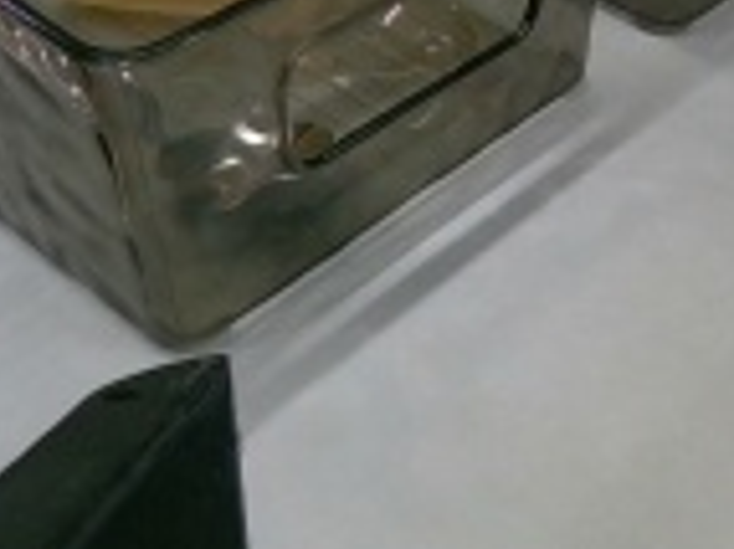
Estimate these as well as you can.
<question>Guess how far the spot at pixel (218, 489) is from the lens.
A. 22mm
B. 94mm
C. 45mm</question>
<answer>B. 94mm</answer>
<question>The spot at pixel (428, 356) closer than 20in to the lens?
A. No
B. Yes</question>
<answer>B. Yes</answer>
